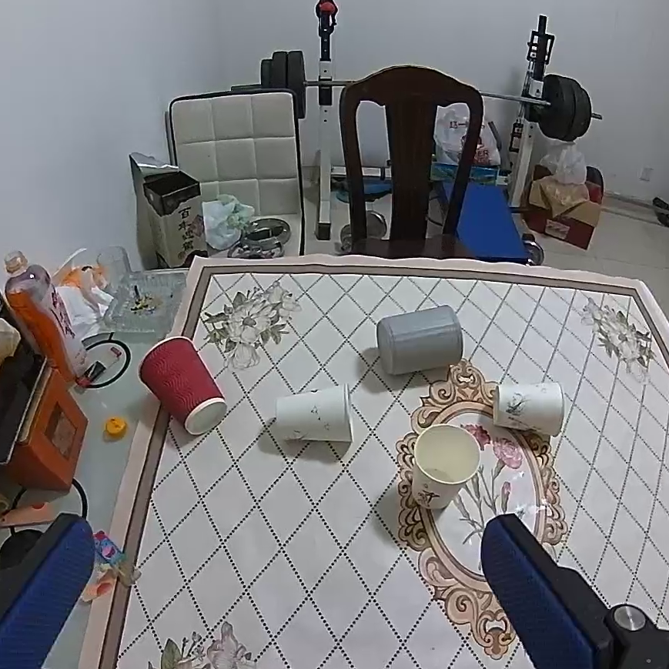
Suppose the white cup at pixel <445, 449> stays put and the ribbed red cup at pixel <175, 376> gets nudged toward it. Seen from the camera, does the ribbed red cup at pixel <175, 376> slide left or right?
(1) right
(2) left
1

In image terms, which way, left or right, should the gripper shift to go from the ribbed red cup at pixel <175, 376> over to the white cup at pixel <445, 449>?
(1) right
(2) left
1

